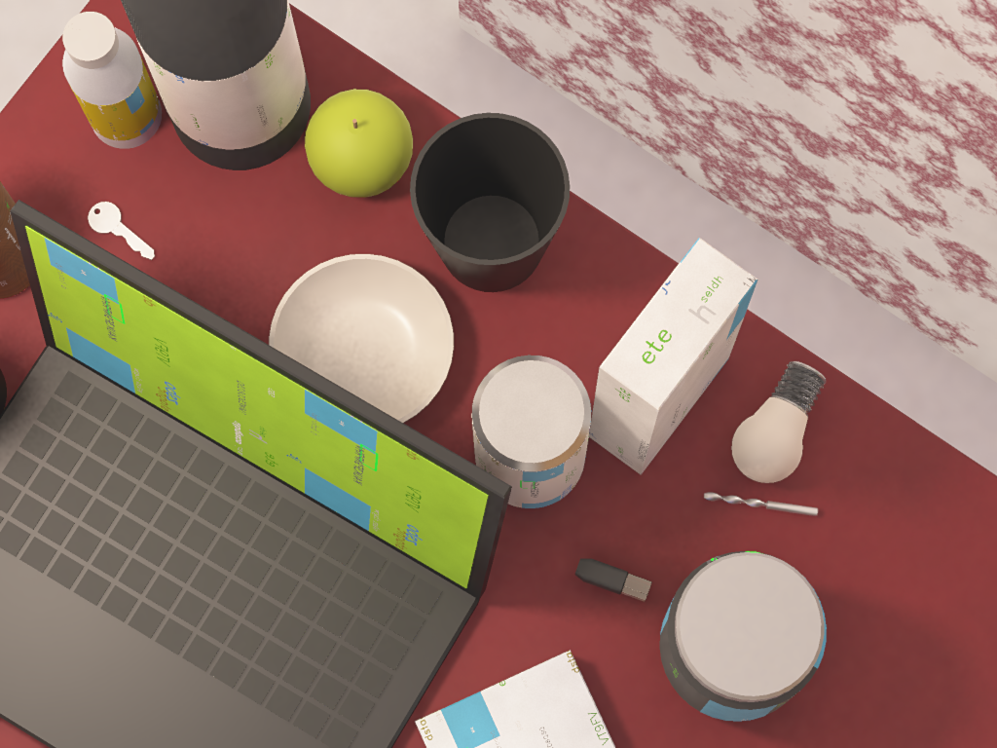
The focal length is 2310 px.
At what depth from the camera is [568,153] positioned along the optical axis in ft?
7.626

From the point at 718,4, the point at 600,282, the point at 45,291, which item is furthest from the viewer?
the point at 718,4

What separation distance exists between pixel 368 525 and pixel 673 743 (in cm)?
21.9

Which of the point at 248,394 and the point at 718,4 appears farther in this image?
the point at 718,4

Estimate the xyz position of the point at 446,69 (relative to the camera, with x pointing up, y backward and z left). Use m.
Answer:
(0.308, -2.346, 0.053)

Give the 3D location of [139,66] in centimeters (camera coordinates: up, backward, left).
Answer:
(18.1, -136.3, 21.1)

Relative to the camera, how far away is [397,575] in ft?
4.480

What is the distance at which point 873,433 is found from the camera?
4.583 feet

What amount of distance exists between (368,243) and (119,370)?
6.91 inches

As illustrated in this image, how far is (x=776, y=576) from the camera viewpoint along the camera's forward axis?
128.0 cm

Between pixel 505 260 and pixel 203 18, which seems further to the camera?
pixel 505 260

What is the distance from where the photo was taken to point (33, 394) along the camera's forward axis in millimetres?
1394

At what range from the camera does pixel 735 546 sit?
54.38 inches

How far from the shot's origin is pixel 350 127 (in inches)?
54.38

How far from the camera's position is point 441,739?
1.333m

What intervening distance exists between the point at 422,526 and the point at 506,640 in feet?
0.358

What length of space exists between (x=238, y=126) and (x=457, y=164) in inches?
5.16
